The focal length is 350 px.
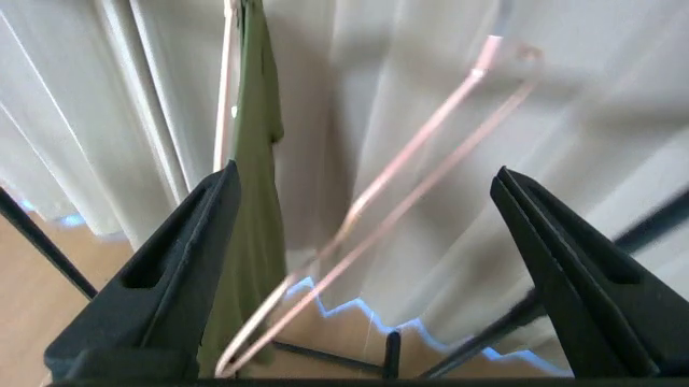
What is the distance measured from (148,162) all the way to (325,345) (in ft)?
2.343

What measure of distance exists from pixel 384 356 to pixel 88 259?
0.979 meters

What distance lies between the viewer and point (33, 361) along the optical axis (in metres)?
0.928

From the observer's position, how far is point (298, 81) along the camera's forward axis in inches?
21.82

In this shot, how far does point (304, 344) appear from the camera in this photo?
3.443 ft

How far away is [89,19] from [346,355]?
0.994 m

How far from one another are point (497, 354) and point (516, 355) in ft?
0.176

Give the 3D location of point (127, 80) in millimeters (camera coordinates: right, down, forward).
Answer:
(-355, -190, 570)

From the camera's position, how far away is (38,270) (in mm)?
1056

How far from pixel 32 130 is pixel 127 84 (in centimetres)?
30.7

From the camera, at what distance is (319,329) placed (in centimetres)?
107.9

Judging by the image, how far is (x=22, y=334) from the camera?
95.6 cm

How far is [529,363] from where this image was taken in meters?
1.099

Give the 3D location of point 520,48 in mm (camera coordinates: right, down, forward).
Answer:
(246, -203, 479)

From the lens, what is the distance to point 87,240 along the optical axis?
44.29 inches

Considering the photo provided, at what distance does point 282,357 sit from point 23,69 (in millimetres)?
903

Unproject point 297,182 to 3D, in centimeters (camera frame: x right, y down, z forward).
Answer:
(-9.7, -2.8, 75.5)

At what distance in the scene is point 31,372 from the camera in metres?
0.913
